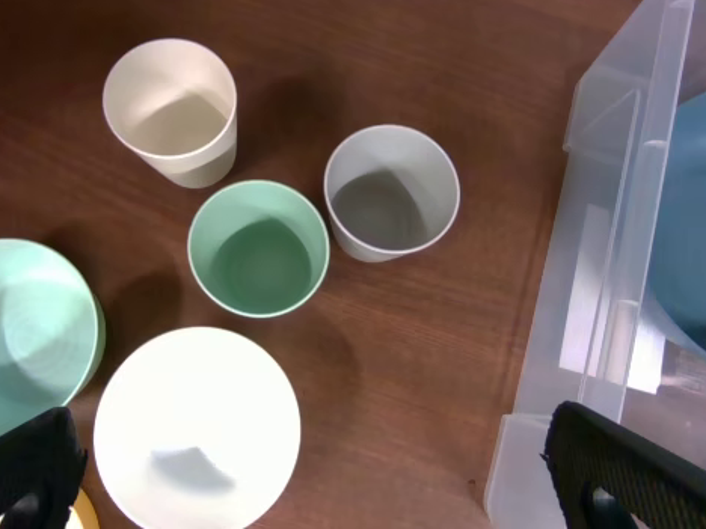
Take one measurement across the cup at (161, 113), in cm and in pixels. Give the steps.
Actual size ≈ 8.4 cm
Edge pixels: (104, 113), (234, 113)
Apparent size = 234 − 104 = 130 px
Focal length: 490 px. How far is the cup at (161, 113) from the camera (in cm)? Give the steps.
Depth = focal length × actual size ÷ apparent size = 490 × 8.4 ÷ 130 = 31.7 cm
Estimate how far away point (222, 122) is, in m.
0.350
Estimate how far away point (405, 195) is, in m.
0.349
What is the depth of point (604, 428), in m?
0.080
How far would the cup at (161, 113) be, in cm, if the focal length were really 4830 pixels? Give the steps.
Depth = focal length × actual size ÷ apparent size = 4830 × 8.4 ÷ 130 = 312.1 cm
